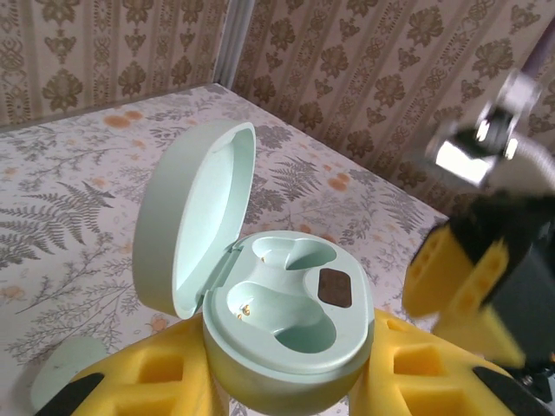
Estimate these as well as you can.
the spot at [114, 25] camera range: 559 millimeters
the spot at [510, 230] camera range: 176 millimeters
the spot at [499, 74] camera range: 633 millimeters
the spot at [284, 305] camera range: 79 millimeters
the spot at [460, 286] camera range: 226 millimeters
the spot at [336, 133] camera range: 829 millimeters
